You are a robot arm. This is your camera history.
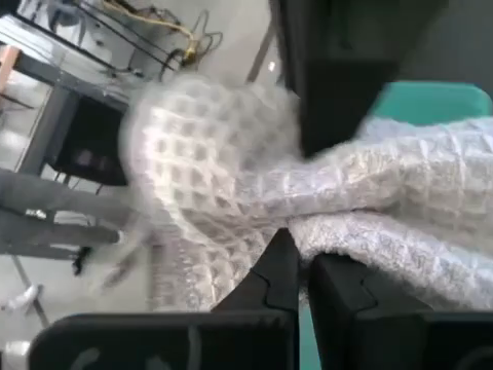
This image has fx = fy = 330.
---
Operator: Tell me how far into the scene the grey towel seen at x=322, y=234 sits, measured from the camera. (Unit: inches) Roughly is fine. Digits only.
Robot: 3
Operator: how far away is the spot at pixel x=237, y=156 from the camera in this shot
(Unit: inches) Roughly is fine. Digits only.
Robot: 4
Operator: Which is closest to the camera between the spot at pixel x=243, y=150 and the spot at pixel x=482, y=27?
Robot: spot at pixel x=243, y=150
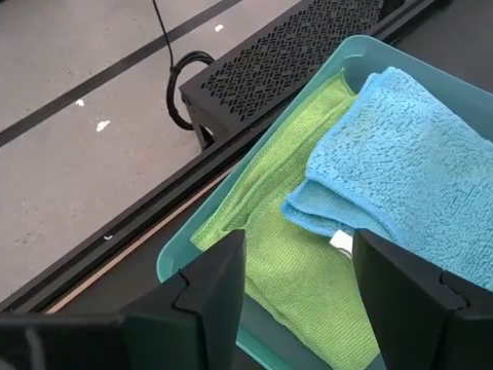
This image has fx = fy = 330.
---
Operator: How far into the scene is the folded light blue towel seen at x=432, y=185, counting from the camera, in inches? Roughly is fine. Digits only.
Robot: 9
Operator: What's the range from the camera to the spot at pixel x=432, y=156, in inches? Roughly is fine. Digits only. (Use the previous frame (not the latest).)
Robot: 3
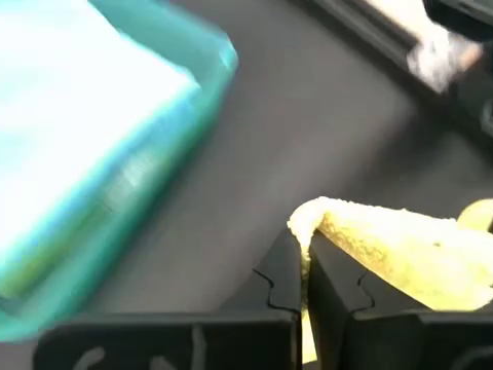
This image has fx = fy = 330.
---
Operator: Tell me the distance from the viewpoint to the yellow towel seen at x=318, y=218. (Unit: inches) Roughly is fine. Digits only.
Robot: 4
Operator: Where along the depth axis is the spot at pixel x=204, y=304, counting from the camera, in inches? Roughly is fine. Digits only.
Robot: 10
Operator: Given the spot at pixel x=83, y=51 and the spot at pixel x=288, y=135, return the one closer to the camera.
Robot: spot at pixel x=83, y=51
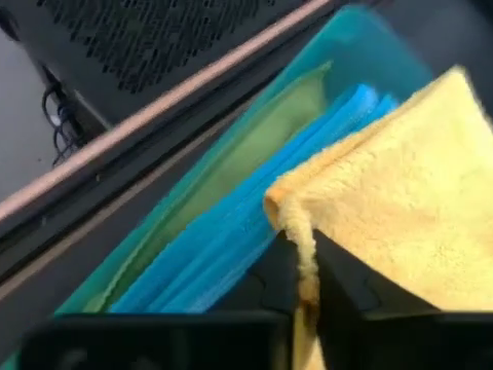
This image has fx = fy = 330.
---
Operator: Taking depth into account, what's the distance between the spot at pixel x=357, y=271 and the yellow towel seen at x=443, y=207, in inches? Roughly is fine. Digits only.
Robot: 4
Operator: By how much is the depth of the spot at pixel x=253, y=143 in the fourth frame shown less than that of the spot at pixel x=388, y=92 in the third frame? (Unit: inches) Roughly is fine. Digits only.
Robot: 9
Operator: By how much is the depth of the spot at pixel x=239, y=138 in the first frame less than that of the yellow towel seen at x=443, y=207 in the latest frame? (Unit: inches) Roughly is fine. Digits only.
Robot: 2
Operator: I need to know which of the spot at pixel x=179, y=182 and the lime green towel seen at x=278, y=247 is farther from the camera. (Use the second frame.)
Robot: spot at pixel x=179, y=182
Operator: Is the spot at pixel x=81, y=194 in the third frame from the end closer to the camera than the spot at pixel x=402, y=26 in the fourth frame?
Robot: no
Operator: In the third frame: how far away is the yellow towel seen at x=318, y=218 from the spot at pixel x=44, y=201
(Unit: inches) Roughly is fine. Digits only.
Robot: 6
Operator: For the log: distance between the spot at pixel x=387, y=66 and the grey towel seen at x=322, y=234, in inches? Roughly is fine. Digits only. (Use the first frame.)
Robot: 2
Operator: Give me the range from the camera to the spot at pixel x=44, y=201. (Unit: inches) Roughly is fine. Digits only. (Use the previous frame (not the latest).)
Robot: 8
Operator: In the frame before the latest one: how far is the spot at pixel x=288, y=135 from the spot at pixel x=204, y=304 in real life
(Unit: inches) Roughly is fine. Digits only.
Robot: 7
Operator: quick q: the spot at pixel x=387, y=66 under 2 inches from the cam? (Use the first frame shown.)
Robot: no
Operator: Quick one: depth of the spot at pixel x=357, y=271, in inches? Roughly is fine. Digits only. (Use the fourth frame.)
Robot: 3
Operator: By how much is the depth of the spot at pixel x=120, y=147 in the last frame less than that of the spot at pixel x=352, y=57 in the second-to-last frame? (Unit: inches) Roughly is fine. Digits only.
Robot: 9
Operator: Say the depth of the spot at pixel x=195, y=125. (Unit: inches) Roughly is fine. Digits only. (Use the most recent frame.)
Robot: 7
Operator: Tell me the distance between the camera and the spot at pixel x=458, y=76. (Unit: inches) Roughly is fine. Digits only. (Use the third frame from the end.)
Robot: 13
